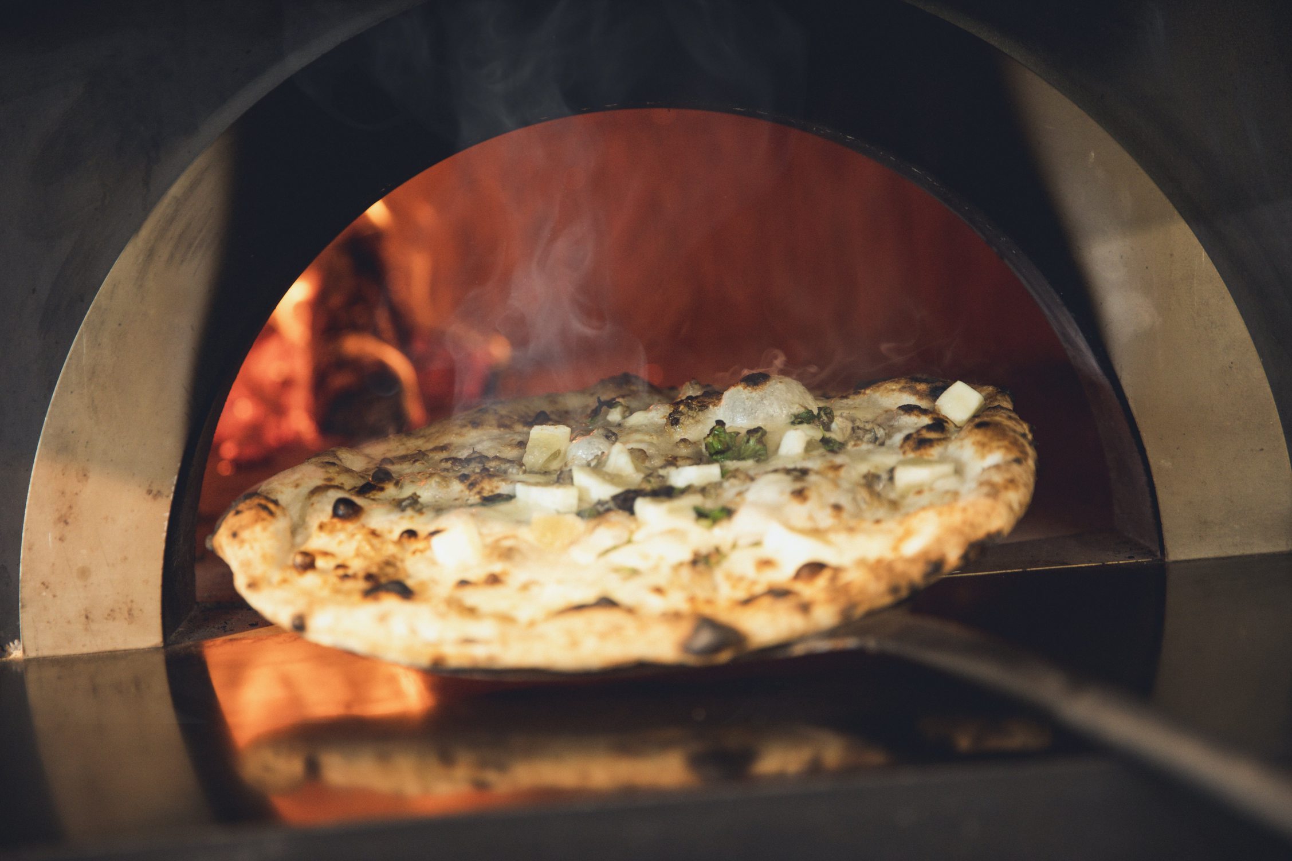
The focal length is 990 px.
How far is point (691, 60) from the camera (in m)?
0.433
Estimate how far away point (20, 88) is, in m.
0.424
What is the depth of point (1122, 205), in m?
0.434
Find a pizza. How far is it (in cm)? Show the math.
Position in the image: (632, 522)
Endpoints: (231, 567), (1032, 470)
Apparent size = √((1032 − 231)² + (567 − 470)²) = 807 px
Physical size ≈ 30.5 cm
Distance from the camera = focal length × physical size ÷ apparent size = 990 × 30.5 ÷ 807 = 37.4 cm
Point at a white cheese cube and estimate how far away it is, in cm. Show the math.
Position in the image: (797, 546)
Endpoints: (762, 537), (837, 559)
Apparent size = √((837 − 762)² + (559 − 537)²) = 78 px
Physical size ≈ 2.7 cm
Distance from the camera = focal length × physical size ÷ apparent size = 990 × 2.7 ÷ 78 = 34.3 cm
